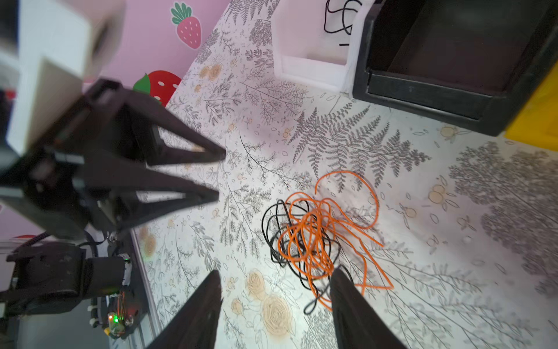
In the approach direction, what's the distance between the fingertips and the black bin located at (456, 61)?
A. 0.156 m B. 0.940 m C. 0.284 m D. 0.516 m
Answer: A. 0.156 m
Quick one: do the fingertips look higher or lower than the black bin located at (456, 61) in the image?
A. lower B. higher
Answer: A. lower
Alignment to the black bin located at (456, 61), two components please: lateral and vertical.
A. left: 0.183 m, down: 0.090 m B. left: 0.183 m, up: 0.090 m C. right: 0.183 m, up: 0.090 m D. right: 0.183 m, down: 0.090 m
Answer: C. right: 0.183 m, up: 0.090 m
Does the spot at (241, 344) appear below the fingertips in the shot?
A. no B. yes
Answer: B. yes
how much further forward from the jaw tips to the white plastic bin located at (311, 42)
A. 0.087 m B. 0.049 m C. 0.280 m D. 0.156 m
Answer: C. 0.280 m
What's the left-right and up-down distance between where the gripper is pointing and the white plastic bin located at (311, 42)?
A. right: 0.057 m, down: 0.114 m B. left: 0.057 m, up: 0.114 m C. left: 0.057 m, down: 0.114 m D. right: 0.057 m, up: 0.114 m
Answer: D. right: 0.057 m, up: 0.114 m
